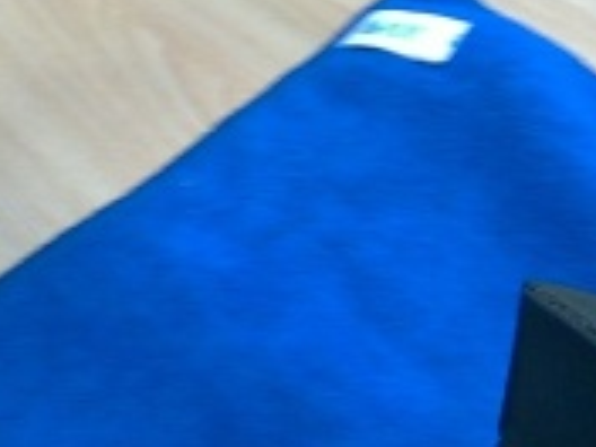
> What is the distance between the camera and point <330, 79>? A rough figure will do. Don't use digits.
ten inches
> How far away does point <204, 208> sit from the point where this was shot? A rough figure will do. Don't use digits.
eight inches
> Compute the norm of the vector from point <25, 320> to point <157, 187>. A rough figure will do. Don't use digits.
two inches
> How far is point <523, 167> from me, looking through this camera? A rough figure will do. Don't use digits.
nine inches
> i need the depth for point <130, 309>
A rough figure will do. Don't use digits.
seven inches
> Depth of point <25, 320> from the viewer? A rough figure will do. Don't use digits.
seven inches
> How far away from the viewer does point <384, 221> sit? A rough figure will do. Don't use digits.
eight inches
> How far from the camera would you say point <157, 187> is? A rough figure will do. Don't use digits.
eight inches
